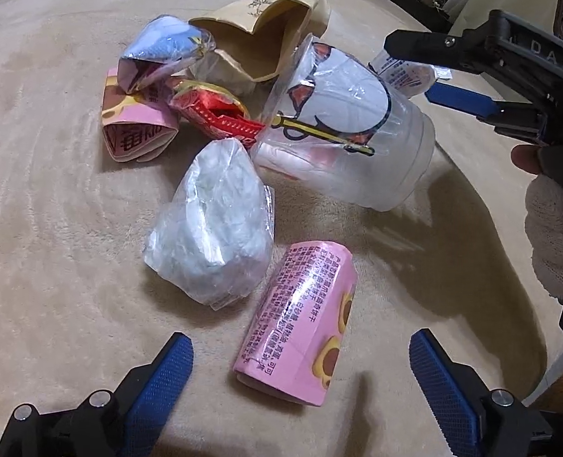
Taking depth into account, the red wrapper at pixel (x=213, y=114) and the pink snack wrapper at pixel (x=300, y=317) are 81mm apart.
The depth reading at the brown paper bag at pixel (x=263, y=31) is 139mm.
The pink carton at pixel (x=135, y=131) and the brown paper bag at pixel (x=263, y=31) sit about 82mm from each other.
